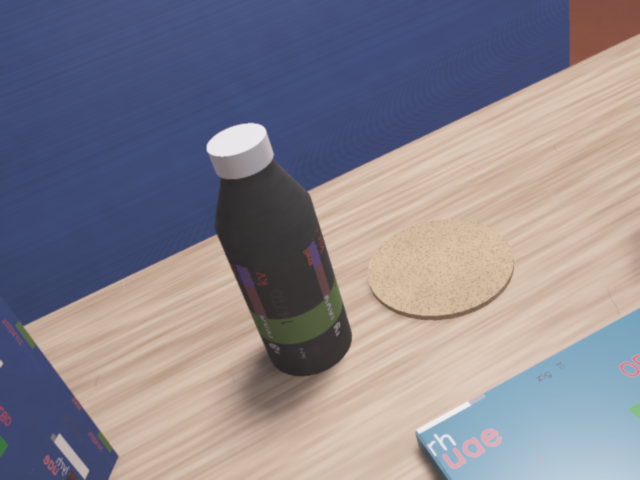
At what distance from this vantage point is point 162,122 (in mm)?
664

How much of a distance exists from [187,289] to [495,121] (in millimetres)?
294

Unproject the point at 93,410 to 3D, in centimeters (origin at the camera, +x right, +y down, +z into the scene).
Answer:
(-14.0, 10.5, 39.9)

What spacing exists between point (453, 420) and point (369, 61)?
507mm

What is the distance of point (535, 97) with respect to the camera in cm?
56.7

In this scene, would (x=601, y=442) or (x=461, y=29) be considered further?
(x=461, y=29)

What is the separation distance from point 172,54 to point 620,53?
42.3cm

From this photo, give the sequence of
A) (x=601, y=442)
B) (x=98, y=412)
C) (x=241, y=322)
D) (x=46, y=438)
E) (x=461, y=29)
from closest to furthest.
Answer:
(x=601, y=442) < (x=46, y=438) < (x=98, y=412) < (x=241, y=322) < (x=461, y=29)

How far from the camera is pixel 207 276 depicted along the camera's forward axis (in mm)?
479

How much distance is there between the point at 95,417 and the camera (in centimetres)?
39.4

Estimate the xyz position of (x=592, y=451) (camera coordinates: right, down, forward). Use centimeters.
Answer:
(12.1, 9.4, 28.7)

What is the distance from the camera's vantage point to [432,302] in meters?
0.40

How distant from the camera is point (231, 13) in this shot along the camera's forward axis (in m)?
0.64

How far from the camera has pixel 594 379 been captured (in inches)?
12.44

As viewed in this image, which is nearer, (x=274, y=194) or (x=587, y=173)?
(x=274, y=194)

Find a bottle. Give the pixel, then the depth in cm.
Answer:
(278, 254), 32.5 cm

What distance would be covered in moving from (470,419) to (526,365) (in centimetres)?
5.4

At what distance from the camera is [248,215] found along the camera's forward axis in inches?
12.46
